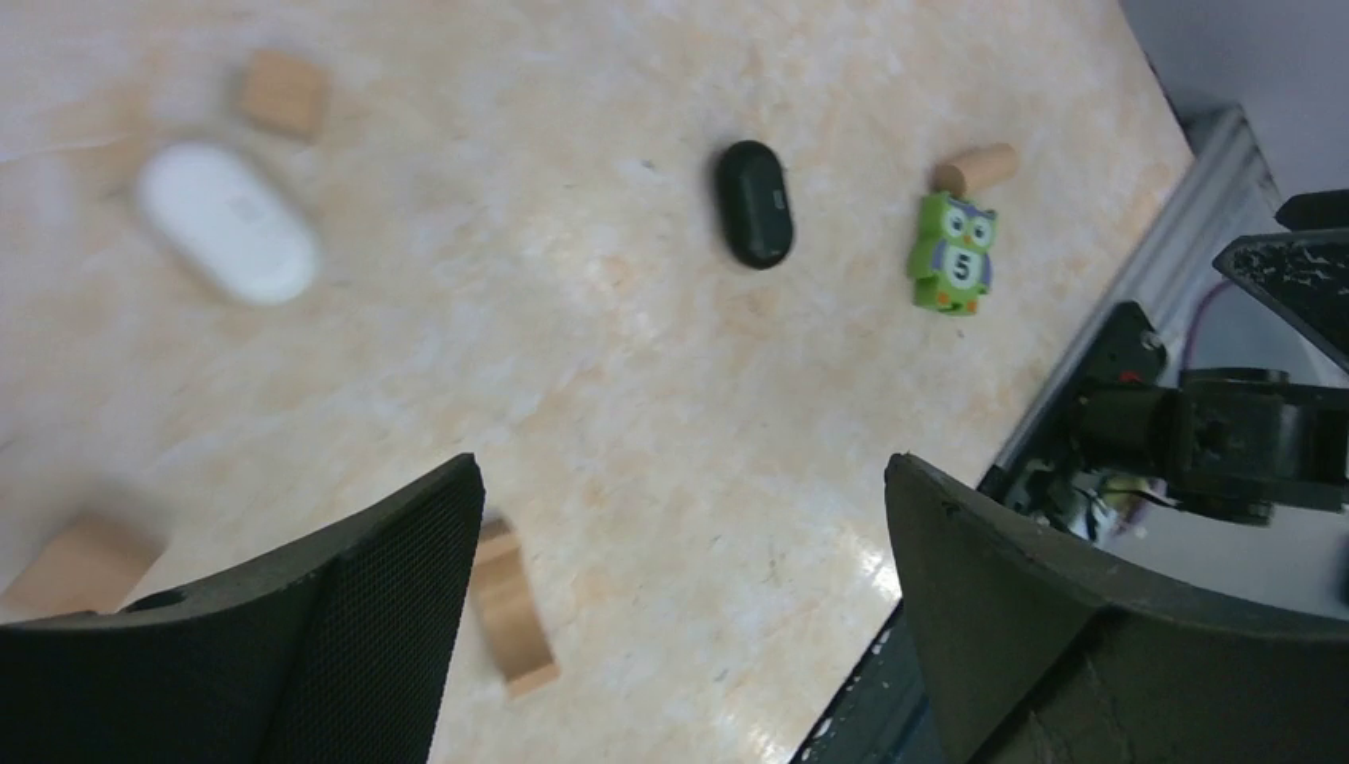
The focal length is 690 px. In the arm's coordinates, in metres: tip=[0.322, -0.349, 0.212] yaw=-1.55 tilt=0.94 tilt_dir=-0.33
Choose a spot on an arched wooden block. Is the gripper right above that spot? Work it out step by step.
Arched wooden block: pixel (498, 584)
Going straight down, the gripper lands at: (510, 418)
Offset right in the image ~ -0.007 m
Offset up in the image ~ -0.077 m
Image right, in the arm's axes = (cos(yaw), sin(yaw)) = (cos(-1.55), sin(-1.55)) = (0.021, -1.000)
Image up, in the arm's axes = (-sin(yaw), cos(yaw)) = (1.000, 0.021)
Move = offset right * image right + offset up * image up = -0.007 * (0.021, -1.000) + (-0.077) * (1.000, 0.021) = (-0.077, 0.005) m
New position = tip + move = (0.322, -0.349) + (-0.077, 0.005) = (0.245, -0.344) m
Distance to move = sqrt((-0.077)**2 + 0.005**2) = 0.077 m
Lined up (within 0.02 m)? 0.077 >= 0.02, so no
